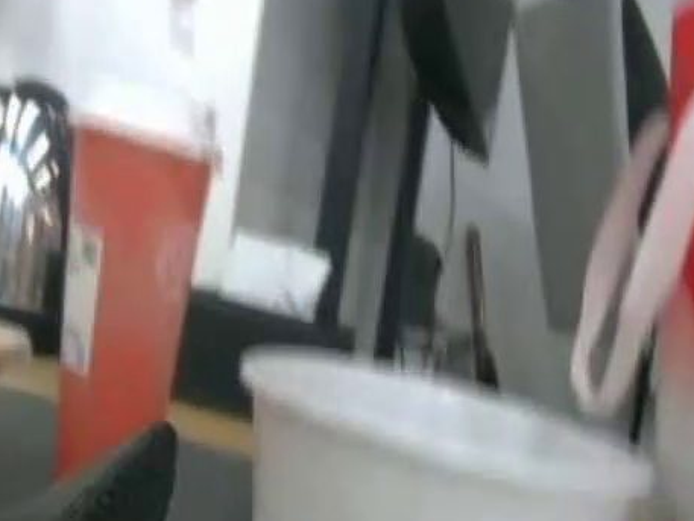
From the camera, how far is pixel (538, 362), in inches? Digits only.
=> 120.6
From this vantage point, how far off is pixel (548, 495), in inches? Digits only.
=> 12.4
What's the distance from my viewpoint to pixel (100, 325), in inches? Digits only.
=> 17.2
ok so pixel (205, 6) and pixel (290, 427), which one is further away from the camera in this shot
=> pixel (205, 6)
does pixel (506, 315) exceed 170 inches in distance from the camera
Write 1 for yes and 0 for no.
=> 0
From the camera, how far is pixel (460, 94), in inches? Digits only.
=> 45.8
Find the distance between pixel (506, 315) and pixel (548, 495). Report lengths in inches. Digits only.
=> 112.7
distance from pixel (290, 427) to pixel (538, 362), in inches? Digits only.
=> 112.5
